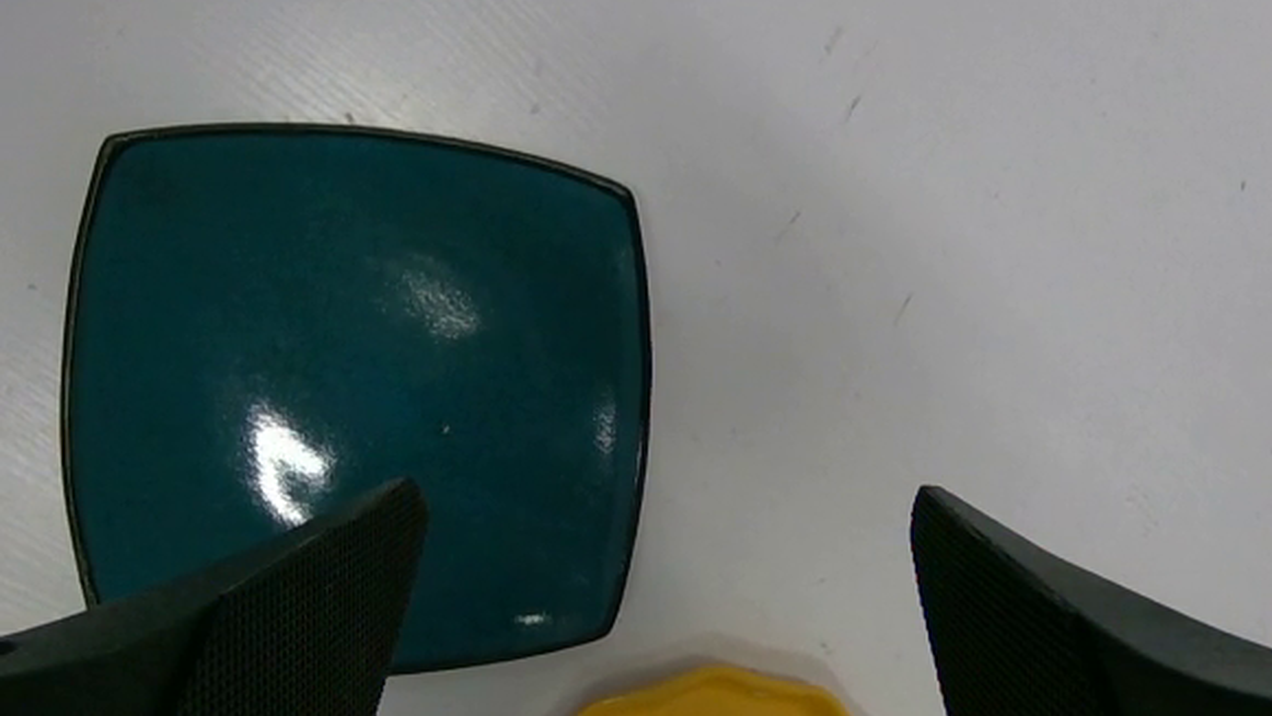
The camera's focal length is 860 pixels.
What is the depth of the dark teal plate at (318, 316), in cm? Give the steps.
Real span ~ 19.3 cm
Edges: (65, 374), (647, 422)
Span in pixels = sqrt((647 - 65)**2 + (422 - 374)**2) = 584 px
Depth = focal length * real span / span in pixels = 860 * 19.3 / 584 = 28.4 cm
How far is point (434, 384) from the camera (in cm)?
30.3
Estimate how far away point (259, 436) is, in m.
0.287
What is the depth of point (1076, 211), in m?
0.396
